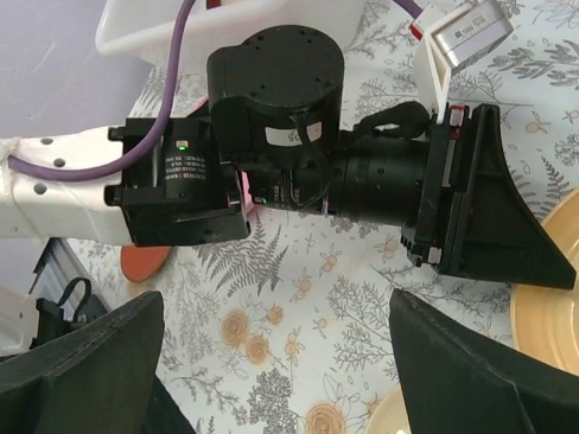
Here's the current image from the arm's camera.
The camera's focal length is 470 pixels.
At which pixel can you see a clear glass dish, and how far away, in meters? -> not in the image
